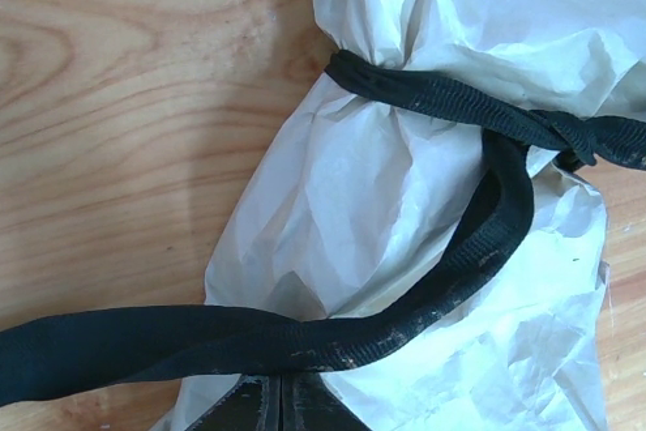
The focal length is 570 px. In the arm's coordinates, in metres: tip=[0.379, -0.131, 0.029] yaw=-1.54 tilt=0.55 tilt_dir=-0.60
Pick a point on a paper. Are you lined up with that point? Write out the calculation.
Paper: at (582, 38)
Spot straight below the gripper: (258, 313)
Gap right in the image ~ 0.048 m
Gap up in the image ~ 0.078 m
Image right, in the arm's axes = (cos(yaw), sin(yaw)) = (cos(-1.54), sin(-1.54)) = (0.031, -1.000)
Image up, in the arm's axes = (-sin(yaw), cos(yaw)) = (1.000, 0.031)
Move = gap right * image right + gap up * image up = 0.048 * (0.031, -1.000) + 0.078 * (1.000, 0.031) = (0.079, -0.046) m
Goal = tip + move = (0.379, -0.131) + (0.079, -0.046) = (0.458, -0.177) m
Length of the move = sqrt(0.079**2 + (-0.046)**2) = 0.091 m
Lined up (within 0.02 m)? 0.091 >= 0.02, so no
